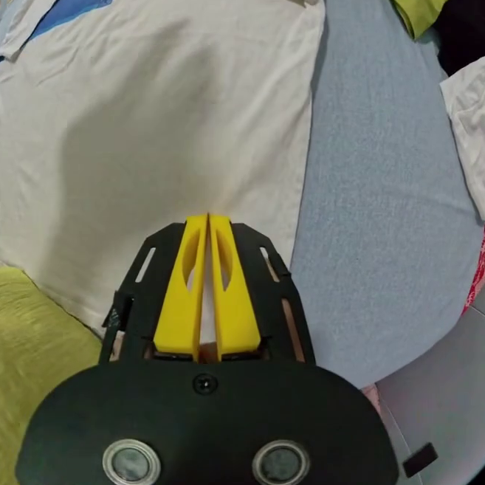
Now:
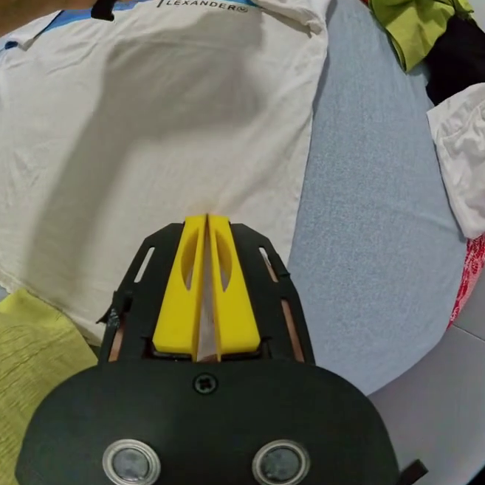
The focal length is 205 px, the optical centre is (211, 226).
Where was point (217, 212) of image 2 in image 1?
[218, 210]
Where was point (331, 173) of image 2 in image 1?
[335, 160]
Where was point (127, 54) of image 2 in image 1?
[111, 54]
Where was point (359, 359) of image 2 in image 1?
[368, 346]
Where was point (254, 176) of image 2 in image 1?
[252, 170]
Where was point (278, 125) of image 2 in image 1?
[275, 111]
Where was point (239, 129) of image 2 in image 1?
[233, 120]
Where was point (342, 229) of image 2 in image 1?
[348, 219]
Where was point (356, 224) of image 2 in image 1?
[364, 212]
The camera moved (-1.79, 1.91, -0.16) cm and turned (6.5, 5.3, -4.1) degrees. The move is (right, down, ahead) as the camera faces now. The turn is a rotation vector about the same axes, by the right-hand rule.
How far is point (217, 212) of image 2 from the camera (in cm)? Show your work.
Match in image 1: (218, 210)
Lens distortion: small
Corrected for the turn = (218, 210) rotated by (-6.5, -5.3, 4.1) degrees = (199, 233)
Disparity in y = 233 - 212 = 21 px
Pixels from centre = 233 - 226 = 7 px
Depth = (focal length × move down - pixels from centre × move ahead) / disparity = (205 × 1.91 - 7 × (-0.16)) / 21 = (391.55 - (-1.12)) / 21 = 392.67 / 21 = 18.7 cm
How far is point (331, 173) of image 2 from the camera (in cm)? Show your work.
Match in image 1: (335, 160)
Lens distortion: too large to triangulate
Depth by eye ≈ 18.6 cm
